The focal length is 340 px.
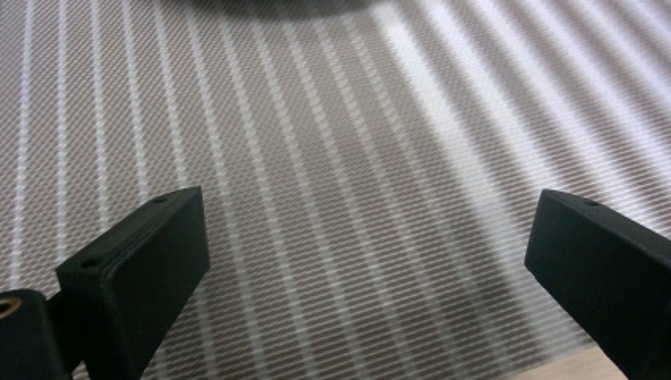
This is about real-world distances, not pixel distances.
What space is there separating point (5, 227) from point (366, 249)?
136 millimetres

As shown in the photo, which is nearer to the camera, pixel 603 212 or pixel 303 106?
pixel 603 212

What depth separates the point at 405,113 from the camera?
15.3 centimetres

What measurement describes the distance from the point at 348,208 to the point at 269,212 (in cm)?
3.1

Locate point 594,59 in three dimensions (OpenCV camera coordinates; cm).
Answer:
(12.7, -6.4, 16.7)

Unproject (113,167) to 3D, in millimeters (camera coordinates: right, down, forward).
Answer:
(-91, -10, 139)

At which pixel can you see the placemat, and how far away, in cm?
(333,181), 13.9 cm

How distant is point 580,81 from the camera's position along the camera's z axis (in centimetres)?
16.2

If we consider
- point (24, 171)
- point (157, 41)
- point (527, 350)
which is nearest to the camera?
point (527, 350)

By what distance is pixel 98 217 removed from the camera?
13.1 cm

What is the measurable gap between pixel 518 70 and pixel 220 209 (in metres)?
0.151

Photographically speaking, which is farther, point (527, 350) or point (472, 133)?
point (472, 133)

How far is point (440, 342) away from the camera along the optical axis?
0.379ft

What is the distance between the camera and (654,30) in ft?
0.576

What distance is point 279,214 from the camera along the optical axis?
0.133 metres

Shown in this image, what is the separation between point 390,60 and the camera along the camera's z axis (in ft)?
0.542

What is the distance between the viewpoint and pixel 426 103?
155 millimetres

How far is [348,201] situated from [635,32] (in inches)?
6.92
